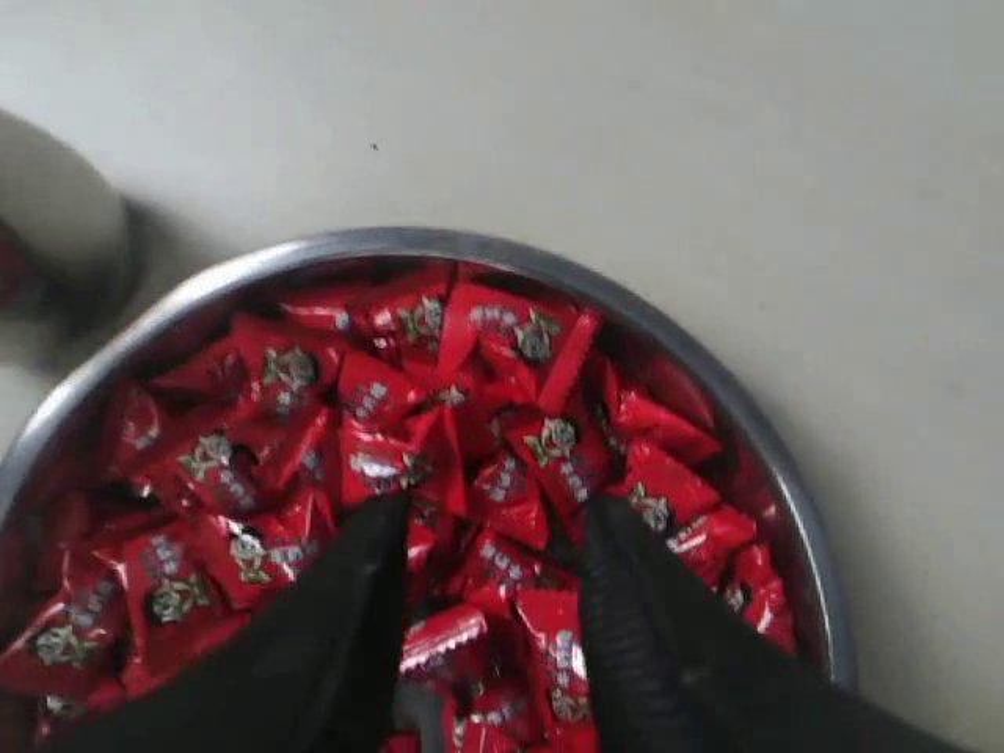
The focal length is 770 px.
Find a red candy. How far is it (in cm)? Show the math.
Position in the image: (661, 487)
Endpoints: (628, 469), (696, 517)
Span in pixels = sqrt((696 - 628)^2 + (517 - 469)^2) = 83 px
Physical span ≈ 2.2 cm
Distance from the camera = focal length * physical span / span in pixels = 770 * 2.2 / 83 = 20.4 cm
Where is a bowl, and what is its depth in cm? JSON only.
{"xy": [758, 477], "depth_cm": 20.3}
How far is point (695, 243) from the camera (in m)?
0.246
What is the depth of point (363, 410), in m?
0.225
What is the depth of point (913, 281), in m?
0.240
